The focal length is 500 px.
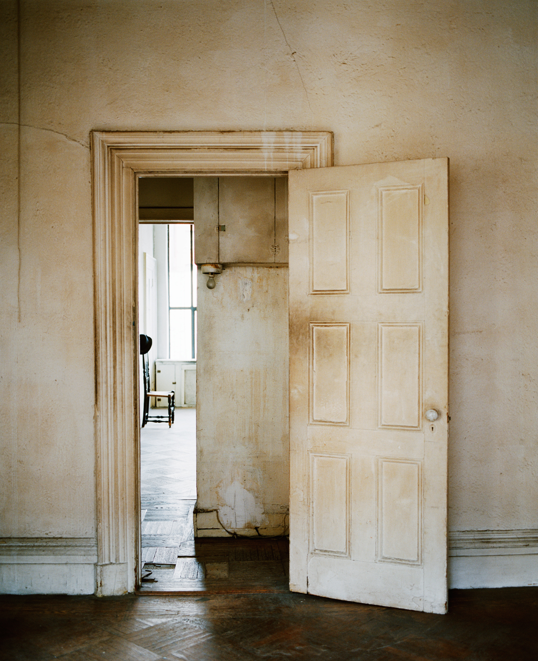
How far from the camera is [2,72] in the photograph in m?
3.06

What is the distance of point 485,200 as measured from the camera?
307cm

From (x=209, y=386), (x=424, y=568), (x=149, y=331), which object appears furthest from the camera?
(x=149, y=331)

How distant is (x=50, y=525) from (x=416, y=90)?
3.48 m

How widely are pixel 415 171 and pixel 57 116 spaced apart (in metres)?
2.16

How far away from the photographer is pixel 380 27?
304cm

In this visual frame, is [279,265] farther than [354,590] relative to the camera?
Yes

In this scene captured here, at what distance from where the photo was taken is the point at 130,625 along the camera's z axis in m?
2.71

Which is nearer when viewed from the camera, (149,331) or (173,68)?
(173,68)

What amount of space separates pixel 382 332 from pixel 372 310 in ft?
0.45

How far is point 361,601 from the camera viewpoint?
9.48 feet

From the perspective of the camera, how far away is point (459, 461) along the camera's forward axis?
3.12m

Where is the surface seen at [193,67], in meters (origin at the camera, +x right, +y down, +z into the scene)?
(-0.46, -1.59, 3.04)

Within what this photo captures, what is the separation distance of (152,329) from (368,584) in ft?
28.0

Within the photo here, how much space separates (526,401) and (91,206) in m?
2.93

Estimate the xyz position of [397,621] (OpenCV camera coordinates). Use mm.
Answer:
(693, 1574, 2707)

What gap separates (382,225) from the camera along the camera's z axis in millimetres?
2861

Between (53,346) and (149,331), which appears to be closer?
(53,346)

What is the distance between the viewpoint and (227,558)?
144 inches

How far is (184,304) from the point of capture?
1148 centimetres

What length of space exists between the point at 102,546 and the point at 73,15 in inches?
127

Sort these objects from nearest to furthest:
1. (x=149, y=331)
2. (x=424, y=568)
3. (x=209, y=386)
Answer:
(x=424, y=568) → (x=209, y=386) → (x=149, y=331)

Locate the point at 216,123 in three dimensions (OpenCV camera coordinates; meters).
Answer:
(-0.32, -1.27, 3.06)
